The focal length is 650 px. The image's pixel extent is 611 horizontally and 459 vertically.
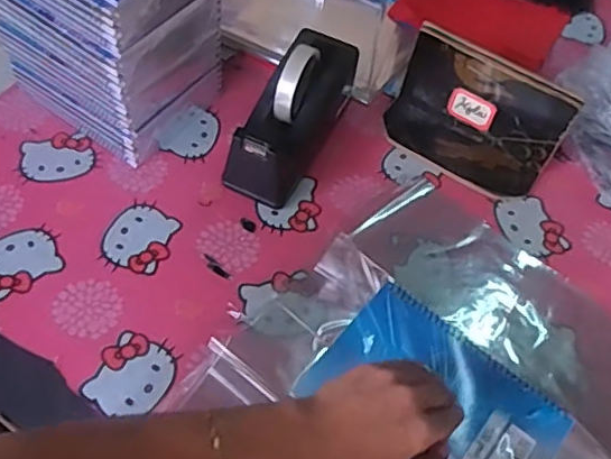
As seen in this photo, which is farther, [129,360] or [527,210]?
[527,210]

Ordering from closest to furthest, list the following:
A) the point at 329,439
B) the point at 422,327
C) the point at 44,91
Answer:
the point at 329,439 → the point at 422,327 → the point at 44,91

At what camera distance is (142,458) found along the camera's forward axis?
0.41 m

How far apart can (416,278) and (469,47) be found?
28.2 centimetres

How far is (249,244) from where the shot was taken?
0.70m

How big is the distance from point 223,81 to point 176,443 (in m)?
0.52

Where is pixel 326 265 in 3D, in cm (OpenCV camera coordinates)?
(2.2, 3.7, 68.1)

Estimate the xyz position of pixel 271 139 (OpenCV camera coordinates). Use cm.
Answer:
(-3.7, -9.8, 70.0)

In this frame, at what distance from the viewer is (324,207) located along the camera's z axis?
29.13 inches

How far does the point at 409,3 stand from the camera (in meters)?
0.96

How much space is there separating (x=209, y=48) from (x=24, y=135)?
24.9 cm

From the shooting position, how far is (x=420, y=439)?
47.0 cm

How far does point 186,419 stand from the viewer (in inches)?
17.34

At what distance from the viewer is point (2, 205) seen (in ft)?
2.32

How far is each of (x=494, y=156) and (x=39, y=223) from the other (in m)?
0.54

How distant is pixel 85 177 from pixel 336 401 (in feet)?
1.39

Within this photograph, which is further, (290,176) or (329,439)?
(290,176)

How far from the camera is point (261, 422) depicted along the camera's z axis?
18.05 inches

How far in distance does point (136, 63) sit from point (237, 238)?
0.21m

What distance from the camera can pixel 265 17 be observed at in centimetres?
108.7

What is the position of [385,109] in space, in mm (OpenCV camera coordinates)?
(103, -156, 837)

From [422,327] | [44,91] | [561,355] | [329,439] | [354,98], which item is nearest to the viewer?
[329,439]

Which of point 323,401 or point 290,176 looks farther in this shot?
point 290,176
